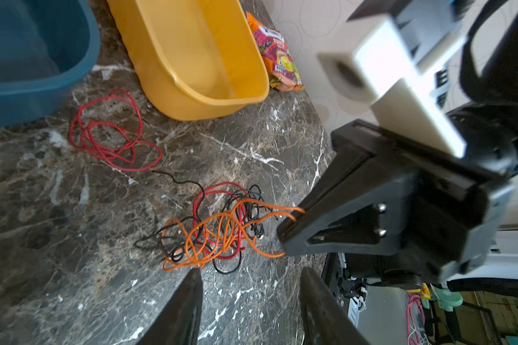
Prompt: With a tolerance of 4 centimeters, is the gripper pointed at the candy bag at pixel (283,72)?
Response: No.

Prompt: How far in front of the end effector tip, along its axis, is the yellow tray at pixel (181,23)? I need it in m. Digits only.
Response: 0.274

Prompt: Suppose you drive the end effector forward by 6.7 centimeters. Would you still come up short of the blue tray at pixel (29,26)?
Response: Yes.

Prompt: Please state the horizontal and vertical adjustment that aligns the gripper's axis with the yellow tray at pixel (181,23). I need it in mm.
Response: left 92; up 120

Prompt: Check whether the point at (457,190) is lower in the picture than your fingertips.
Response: No.

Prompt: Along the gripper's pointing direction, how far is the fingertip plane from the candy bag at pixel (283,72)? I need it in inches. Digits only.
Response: 15.0

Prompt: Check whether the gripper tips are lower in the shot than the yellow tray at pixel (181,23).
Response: Yes.

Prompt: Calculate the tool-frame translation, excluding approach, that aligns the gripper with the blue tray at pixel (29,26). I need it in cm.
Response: left 17.0; up 10.4

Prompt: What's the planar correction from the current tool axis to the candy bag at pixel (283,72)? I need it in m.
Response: right 0.070; up 0.053

